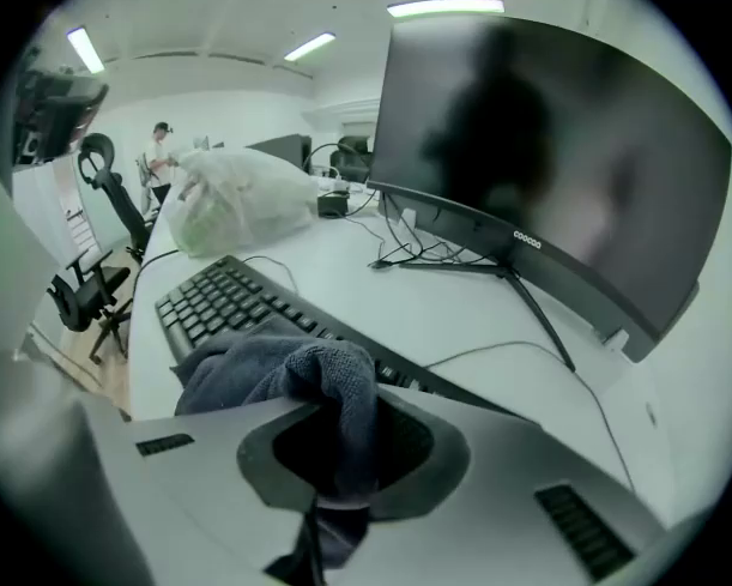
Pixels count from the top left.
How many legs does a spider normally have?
A spider normally has eight legs.

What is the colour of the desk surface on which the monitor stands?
The desk surface is white.

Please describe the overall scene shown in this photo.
The photo shows a bright office seen through a wide-angle lens, with a curved monitor, a keyboard, a bulging plastic bag and several cables on a desk. A dark cloth lies in the foreground, partly over the keyboard. An office chair stands to the left, and a person is standing in the background.

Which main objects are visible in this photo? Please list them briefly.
Monitor, keyboard, cloth, plastic bag, cables, office chair, desk, person.

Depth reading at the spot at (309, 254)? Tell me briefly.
Around 30.6 centimetres.

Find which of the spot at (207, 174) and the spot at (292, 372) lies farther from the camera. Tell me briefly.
The spot at (207, 174), I'd say.

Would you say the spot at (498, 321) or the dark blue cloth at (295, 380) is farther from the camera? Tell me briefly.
The more distant is the spot at (498, 321).

